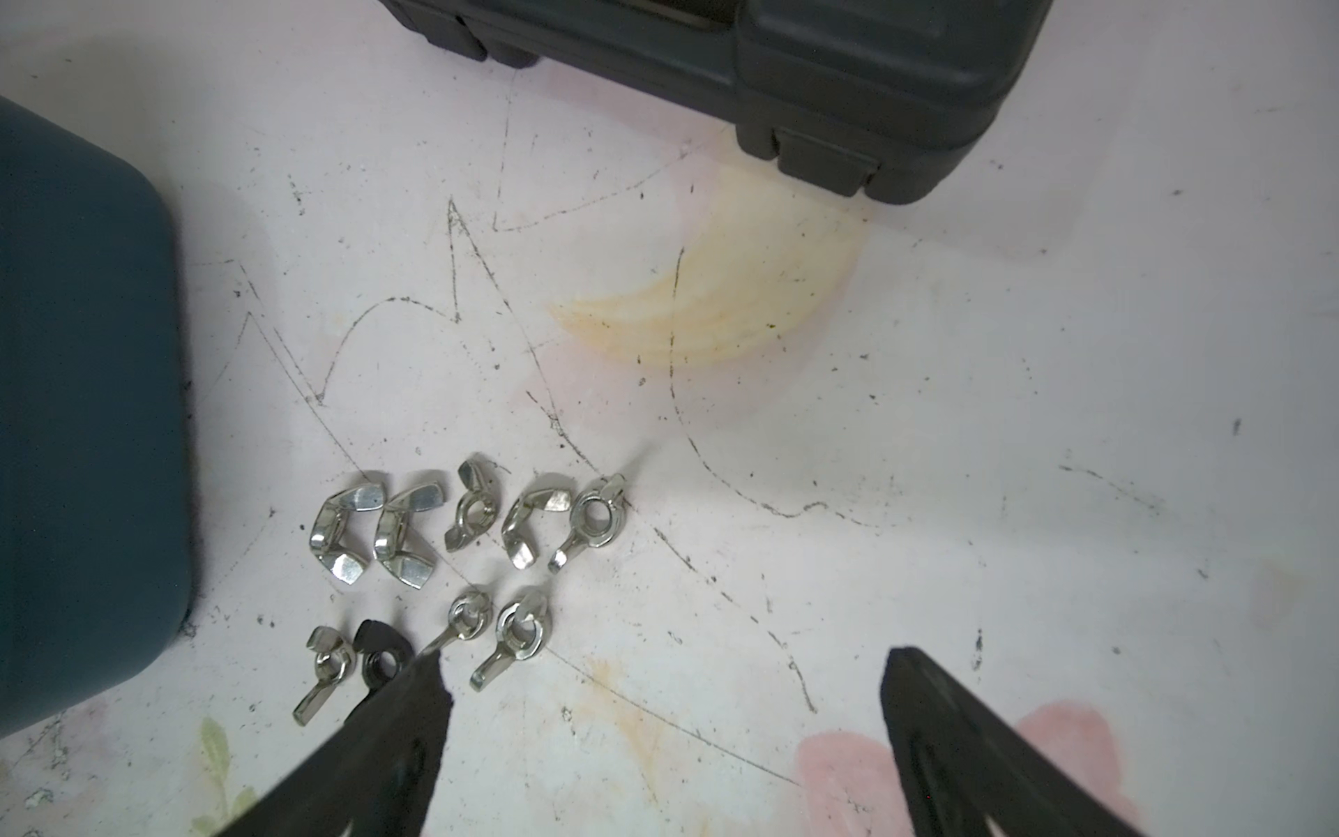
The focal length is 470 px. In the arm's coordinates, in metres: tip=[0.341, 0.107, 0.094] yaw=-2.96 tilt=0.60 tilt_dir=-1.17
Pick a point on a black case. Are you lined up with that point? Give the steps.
Black case: at (858, 88)
Spot straight below the gripper: (696, 585)
Gap right in the picture ≈ 0.047 m
Gap up in the picture ≈ 0.130 m
Picture right, in the arm's axes = (cos(yaw), sin(yaw)) = (cos(-2.96), sin(-2.96)) = (-0.984, -0.181)
Picture up, in the arm's axes = (-sin(yaw), cos(yaw)) = (0.181, -0.984)
Move = gap right · picture right + gap up · picture up = 0.047 · (-0.984, -0.181) + 0.130 · (0.181, -0.984) = (-0.023, -0.136) m
New position = tip + move = (0.341, 0.107) + (-0.023, -0.136) = (0.318, -0.029) m
Distance to move = √((-0.023)² + (-0.136)²) = 0.138 m
Lined up (within 0.02 m)? 0.138 ≥ 0.02, so no
